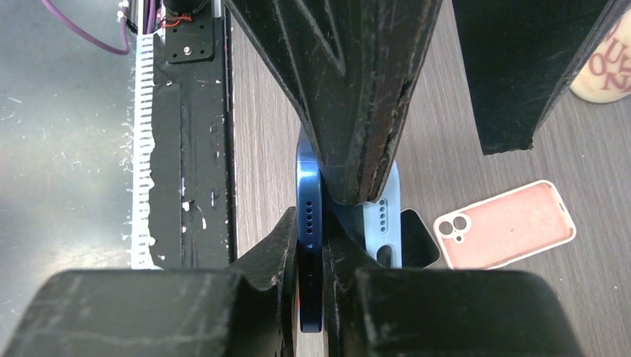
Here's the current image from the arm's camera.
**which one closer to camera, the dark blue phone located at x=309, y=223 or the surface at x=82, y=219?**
Closer: the dark blue phone located at x=309, y=223

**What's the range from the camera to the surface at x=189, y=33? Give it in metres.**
0.46 m from the camera.

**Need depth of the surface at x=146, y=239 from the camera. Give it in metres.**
Approximately 0.41 m.

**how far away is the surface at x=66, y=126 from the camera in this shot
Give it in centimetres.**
I'd say 45 cm.

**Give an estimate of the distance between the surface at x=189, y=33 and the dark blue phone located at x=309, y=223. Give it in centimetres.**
Somewhere around 46 cm.

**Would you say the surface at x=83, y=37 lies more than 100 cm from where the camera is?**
no

